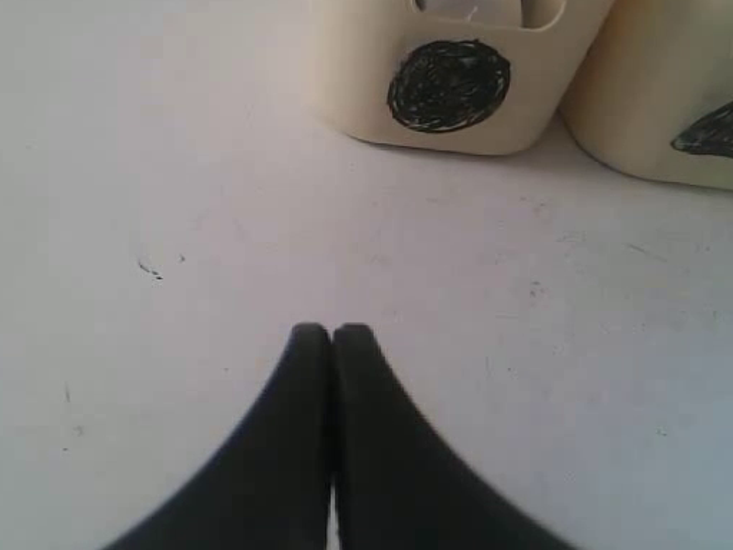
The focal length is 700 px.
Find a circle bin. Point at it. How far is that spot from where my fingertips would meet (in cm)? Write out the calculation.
Where the fingertips would meet: at (331, 375), depth ≈ 12.0 cm
Circle bin: at (411, 76), depth ≈ 38.1 cm
Ahead = object depth − fingertip depth = 38.1 − 12.0 = 26.1 cm
Right of the fingertips ≈ 4.7 cm
Down from the fingertips ≈ -9.2 cm
Straight-line distance = √(ahead² + right² + down²) = √(26.1² + 4.7² + (-9.2)²) = 28.1 cm
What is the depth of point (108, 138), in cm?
38.3
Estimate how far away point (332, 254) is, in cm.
34.1
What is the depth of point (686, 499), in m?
0.268
